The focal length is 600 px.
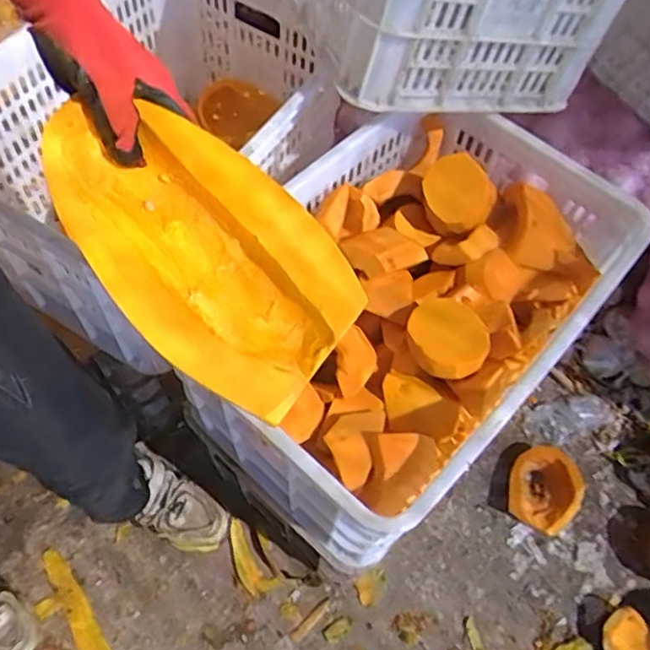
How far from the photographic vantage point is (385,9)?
60.7 cm

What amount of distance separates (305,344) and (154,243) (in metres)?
0.128

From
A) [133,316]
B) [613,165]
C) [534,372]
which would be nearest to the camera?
[133,316]

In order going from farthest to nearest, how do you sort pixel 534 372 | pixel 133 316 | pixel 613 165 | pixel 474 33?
pixel 613 165
pixel 474 33
pixel 534 372
pixel 133 316

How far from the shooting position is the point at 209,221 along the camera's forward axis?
45.0 cm

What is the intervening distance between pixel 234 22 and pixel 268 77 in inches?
3.60

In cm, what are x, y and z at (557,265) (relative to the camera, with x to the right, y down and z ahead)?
(28.3, -7.2, 72.6)

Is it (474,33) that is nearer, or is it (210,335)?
(210,335)

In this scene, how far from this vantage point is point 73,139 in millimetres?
422

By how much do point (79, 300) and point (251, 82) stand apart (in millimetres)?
456

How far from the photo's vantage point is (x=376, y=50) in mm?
641

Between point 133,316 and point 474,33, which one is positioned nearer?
point 133,316

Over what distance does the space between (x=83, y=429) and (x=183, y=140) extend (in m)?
0.347

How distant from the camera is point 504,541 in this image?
1.015m

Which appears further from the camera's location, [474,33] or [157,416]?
[157,416]

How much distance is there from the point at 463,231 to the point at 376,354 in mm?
189

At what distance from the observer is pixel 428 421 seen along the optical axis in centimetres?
63.3

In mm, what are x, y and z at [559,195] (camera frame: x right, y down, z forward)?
(316, -174, 804)

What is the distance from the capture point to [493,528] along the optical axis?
1025mm

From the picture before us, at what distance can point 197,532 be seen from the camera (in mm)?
949

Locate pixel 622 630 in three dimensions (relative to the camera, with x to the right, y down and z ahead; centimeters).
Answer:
(46.1, 47.3, 92.1)

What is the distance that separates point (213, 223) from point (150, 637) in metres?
0.756

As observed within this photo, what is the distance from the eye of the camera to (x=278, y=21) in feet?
2.884
